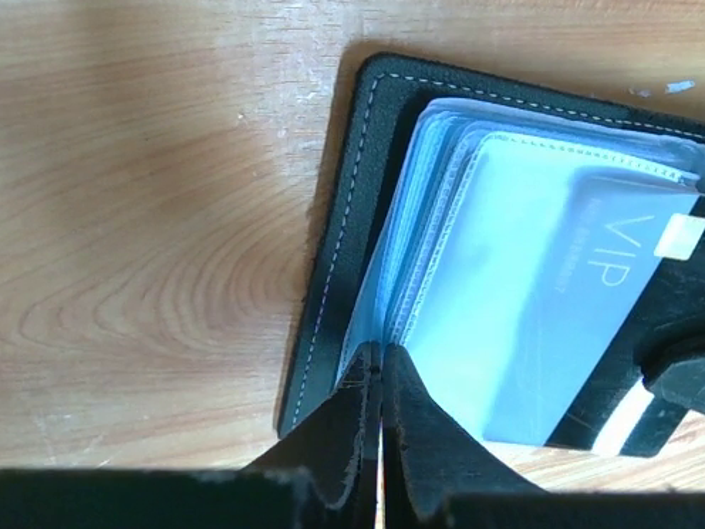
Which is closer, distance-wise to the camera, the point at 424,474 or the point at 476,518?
the point at 476,518

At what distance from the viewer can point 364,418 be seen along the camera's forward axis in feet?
0.314

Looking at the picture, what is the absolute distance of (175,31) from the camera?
0.343 feet

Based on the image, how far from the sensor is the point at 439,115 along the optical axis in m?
0.119

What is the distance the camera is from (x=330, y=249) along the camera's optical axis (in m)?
0.135

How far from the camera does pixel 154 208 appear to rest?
0.120m

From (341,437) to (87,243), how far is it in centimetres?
6.5

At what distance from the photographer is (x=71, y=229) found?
11.7cm

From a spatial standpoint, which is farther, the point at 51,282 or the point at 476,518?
the point at 51,282

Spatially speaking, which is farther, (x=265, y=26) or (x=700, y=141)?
(x=700, y=141)

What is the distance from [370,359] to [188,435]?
0.055 meters

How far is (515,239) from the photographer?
132mm

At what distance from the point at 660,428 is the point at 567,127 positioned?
3.81 inches

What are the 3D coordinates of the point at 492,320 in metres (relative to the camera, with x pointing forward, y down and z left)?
(0.144, 0.013, -0.033)

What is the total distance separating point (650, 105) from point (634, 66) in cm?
1.3

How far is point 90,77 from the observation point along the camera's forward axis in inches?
4.10

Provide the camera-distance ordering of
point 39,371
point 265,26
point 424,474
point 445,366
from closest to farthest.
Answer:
1. point 424,474
2. point 265,26
3. point 39,371
4. point 445,366

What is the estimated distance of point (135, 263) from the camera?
0.124m

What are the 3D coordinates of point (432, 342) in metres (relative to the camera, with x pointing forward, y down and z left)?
(0.145, 0.018, -0.019)

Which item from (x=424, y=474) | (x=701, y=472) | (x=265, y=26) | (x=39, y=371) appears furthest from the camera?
(x=701, y=472)

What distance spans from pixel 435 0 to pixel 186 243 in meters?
0.068

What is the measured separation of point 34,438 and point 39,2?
9.2 centimetres

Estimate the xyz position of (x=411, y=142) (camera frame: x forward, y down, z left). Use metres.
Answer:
(0.121, -0.024, -0.012)
